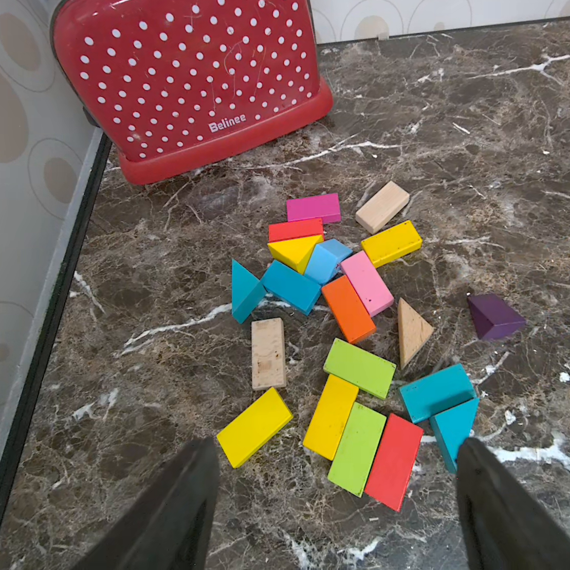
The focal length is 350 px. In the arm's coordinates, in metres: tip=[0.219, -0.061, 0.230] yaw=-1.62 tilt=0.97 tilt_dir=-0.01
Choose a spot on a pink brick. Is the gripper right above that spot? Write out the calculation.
Pink brick: pixel (359, 269)
Going straight down, the gripper lands at: (347, 459)
Error right in the image ≈ 0.015 m
Error up in the image ≈ 0.161 m
Image right, in the arm's axes = (cos(yaw), sin(yaw)) = (cos(-1.62), sin(-1.62)) = (-0.049, -0.999)
Image up, in the arm's axes = (-sin(yaw), cos(yaw)) = (0.999, -0.049)
Move = error right × image right + error up × image up = 0.015 × (-0.049, -0.999) + 0.161 × (0.999, -0.049) = (0.160, -0.023) m
Goal = tip + move = (0.219, -0.061) + (0.160, -0.023) = (0.379, -0.084) m
Distance to move = √(0.160² + (-0.023)²) = 0.162 m
Lined up (within 0.02 m)? 0.162 ≥ 0.02, so no
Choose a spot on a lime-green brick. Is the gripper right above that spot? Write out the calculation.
Lime-green brick: pixel (365, 423)
Going straight down, the gripper lands at: (347, 459)
Error right in the image ≈ 0.016 m
Error up in the image ≈ 0.025 m
Image right, in the arm's axes = (cos(yaw), sin(yaw)) = (cos(-1.62), sin(-1.62)) = (-0.049, -0.999)
Image up, in the arm's axes = (-sin(yaw), cos(yaw)) = (0.999, -0.049)
Move = error right × image right + error up × image up = 0.016 × (-0.049, -0.999) + 0.025 × (0.999, -0.049) = (0.024, -0.017) m
Goal = tip + move = (0.219, -0.061) + (0.024, -0.017) = (0.243, -0.078) m
Distance to move = √(0.024² + (-0.017)²) = 0.029 m
Lined up (within 0.02 m)? 0.029 ≥ 0.02, so no
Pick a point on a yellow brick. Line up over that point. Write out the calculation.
Yellow brick: pixel (266, 417)
Going straight down, the gripper lands at: (347, 459)
Error right in the image ≈ -0.070 m
Error up in the image ≈ 0.030 m
Image right, in the arm's axes = (cos(yaw), sin(yaw)) = (cos(-1.62), sin(-1.62)) = (-0.049, -0.999)
Image up, in the arm's axes = (-sin(yaw), cos(yaw)) = (0.999, -0.049)
Move = error right × image right + error up × image up = -0.070 × (-0.049, -0.999) + 0.030 × (0.999, -0.049) = (0.033, 0.068) m
Goal = tip + move = (0.219, -0.061) + (0.033, 0.068) = (0.252, 0.007) m
Distance to move = √(0.033² + 0.068²) = 0.076 m
Lined up already (within 0.02 m)? 0.076 ≥ 0.02, so no
